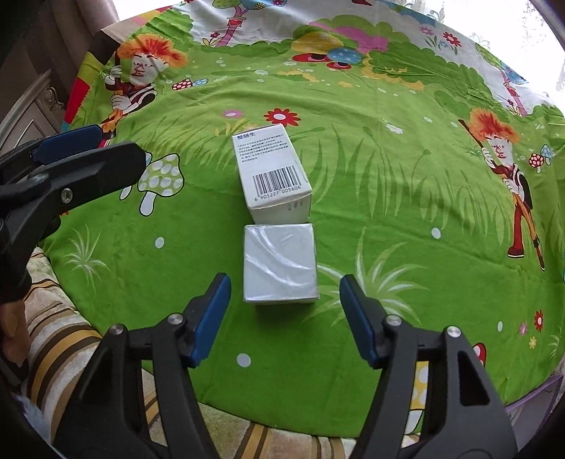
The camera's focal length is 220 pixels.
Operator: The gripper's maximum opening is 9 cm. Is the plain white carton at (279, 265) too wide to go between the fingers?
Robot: No.
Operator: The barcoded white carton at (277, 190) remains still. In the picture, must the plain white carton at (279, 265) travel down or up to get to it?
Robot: up
